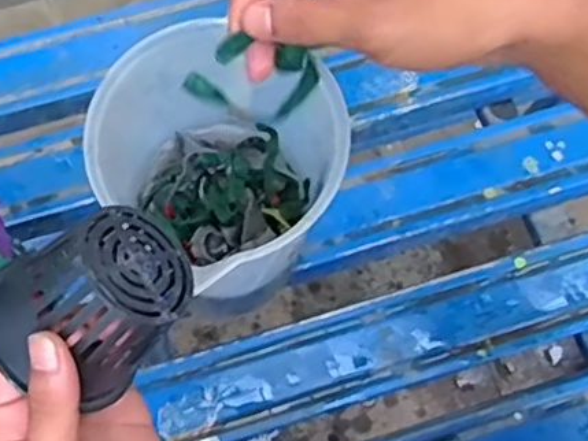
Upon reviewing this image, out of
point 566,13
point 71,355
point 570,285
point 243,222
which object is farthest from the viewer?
point 570,285

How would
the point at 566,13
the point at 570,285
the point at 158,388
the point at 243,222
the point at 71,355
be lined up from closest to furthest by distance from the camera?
the point at 71,355
the point at 566,13
the point at 243,222
the point at 158,388
the point at 570,285

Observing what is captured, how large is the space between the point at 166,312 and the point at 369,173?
1.233 ft

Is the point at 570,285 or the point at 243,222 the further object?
the point at 570,285

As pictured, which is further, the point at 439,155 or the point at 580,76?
the point at 439,155

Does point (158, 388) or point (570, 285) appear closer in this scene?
point (158, 388)

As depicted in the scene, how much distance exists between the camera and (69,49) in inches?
26.70

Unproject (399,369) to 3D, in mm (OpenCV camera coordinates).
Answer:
(81, 115, 620)

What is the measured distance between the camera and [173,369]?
0.602 metres

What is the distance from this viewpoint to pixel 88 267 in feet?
0.998

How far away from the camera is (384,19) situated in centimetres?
34.7

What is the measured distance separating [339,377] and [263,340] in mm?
65

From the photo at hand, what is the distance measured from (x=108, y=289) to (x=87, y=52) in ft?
1.395

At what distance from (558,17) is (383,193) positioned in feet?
1.080

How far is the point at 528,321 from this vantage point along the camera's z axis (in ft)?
2.127

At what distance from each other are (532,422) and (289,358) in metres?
0.191

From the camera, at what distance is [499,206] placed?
2.192 ft

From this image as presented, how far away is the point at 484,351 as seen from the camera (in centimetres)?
63.2

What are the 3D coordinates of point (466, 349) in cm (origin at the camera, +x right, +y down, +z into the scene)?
(13.4, 10.1, 63.2)

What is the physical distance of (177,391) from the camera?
0.599 m

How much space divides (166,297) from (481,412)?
1.237 feet

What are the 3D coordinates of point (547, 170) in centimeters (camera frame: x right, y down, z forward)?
(21.1, -4.2, 68.1)

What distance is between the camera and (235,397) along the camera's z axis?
60.6 centimetres
